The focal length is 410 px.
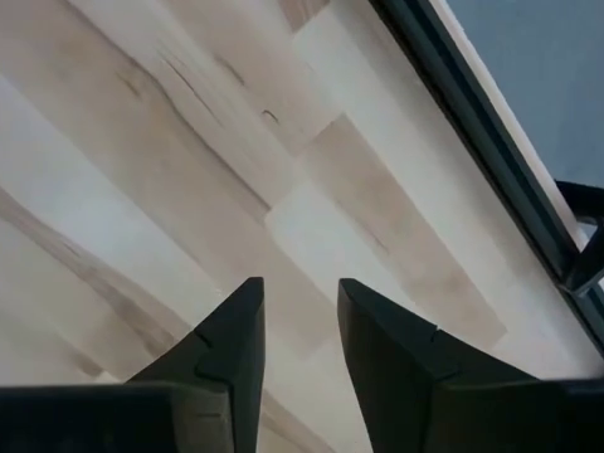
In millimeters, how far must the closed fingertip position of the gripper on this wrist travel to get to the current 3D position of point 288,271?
160

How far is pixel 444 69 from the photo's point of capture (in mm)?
256

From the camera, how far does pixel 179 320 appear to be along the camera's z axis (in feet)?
0.832

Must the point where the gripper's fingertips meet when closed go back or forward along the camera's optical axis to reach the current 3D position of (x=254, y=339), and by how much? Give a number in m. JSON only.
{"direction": "back", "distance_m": 0.036}

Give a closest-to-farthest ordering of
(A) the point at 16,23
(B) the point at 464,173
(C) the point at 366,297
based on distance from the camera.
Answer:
(C) the point at 366,297 < (A) the point at 16,23 < (B) the point at 464,173

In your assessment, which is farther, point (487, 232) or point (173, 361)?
point (487, 232)

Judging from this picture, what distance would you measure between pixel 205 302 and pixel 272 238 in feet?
0.193

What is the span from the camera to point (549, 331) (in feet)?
1.137

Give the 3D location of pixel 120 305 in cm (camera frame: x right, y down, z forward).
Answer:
(-11.1, 4.8, 24.1)

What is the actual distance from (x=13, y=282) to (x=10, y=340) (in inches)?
1.41

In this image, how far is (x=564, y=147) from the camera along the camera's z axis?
4.028 feet

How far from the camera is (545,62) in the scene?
3.721ft

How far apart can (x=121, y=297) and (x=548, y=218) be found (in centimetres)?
29.6

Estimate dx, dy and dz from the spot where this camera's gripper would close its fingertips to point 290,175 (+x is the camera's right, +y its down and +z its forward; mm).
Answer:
(-10, -50, 147)

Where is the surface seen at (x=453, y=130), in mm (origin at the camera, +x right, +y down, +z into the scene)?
(102, -65, 283)

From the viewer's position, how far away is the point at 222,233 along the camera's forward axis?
25.1 cm

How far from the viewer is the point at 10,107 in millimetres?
203

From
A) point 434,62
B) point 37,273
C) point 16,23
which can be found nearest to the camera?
point 16,23

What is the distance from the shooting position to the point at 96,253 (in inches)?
9.09

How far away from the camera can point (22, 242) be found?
218 mm

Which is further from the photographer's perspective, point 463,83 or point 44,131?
point 463,83

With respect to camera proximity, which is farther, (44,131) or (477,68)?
(477,68)

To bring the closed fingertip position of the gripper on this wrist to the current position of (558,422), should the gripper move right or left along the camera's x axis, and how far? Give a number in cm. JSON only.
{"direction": "right", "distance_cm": 2.2}

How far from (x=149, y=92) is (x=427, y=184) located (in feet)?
0.616

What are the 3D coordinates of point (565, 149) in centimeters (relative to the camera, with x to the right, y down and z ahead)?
(76.0, -22.4, 123.1)

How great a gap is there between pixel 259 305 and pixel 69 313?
0.198 metres

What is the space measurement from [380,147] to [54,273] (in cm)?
21.4
